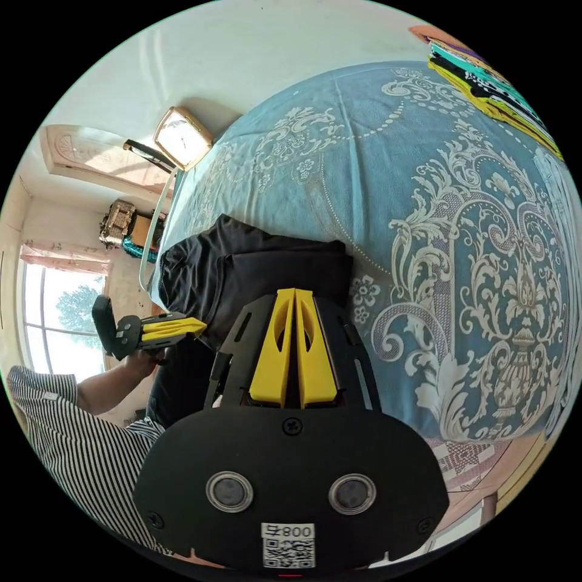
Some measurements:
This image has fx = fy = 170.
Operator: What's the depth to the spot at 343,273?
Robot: 22.6 cm
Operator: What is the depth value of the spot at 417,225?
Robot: 18.9 cm
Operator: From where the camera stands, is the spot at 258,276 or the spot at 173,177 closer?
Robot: the spot at 258,276
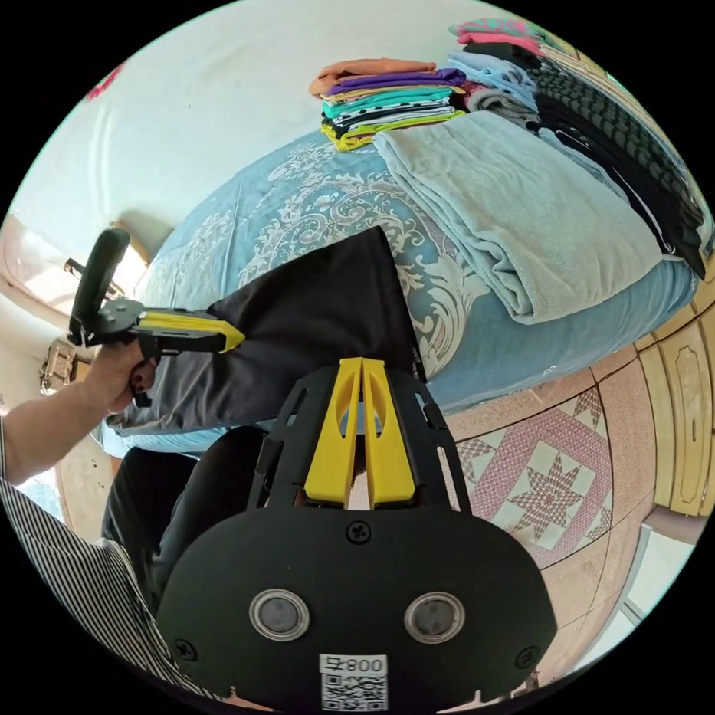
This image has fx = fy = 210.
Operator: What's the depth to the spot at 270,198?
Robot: 48.5 cm
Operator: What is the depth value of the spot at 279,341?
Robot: 28.1 cm
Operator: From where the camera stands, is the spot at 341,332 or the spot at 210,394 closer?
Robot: the spot at 341,332
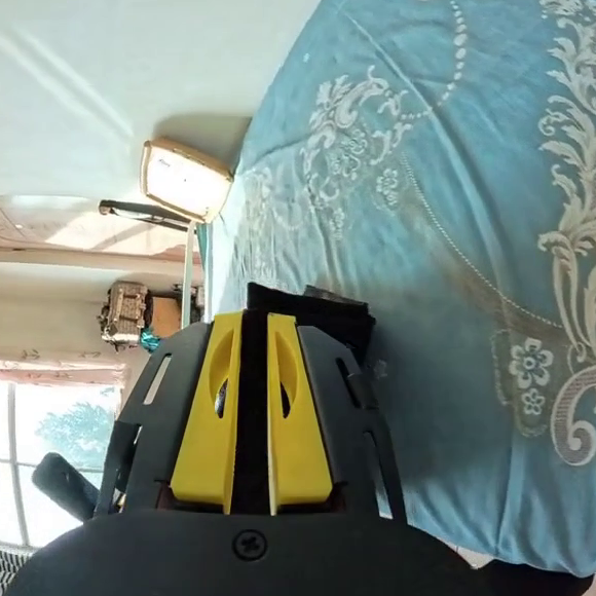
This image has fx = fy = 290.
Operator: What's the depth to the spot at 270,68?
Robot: 79.3 cm
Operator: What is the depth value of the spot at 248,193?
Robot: 98.4 cm
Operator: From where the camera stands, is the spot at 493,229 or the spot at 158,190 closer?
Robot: the spot at 493,229
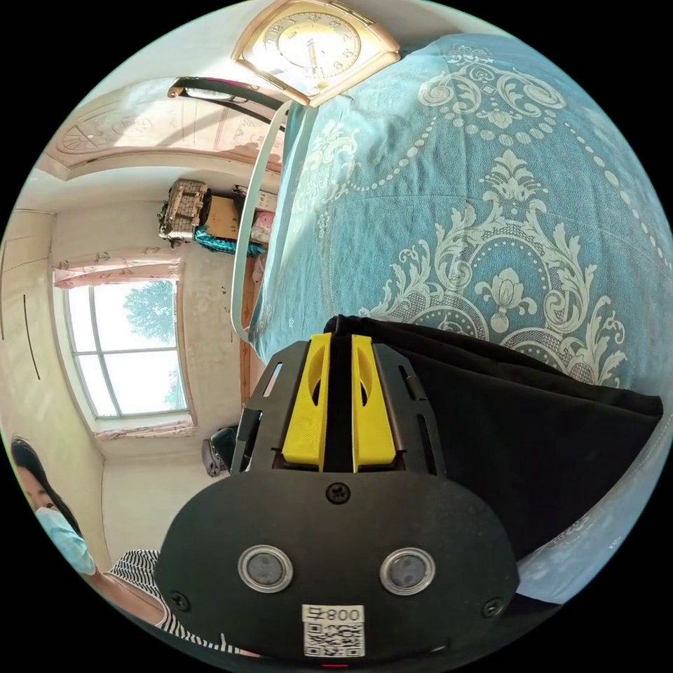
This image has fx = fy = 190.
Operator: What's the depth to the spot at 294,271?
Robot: 50.1 cm
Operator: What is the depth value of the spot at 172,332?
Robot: 258.0 cm
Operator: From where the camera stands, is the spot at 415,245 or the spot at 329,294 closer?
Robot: the spot at 415,245
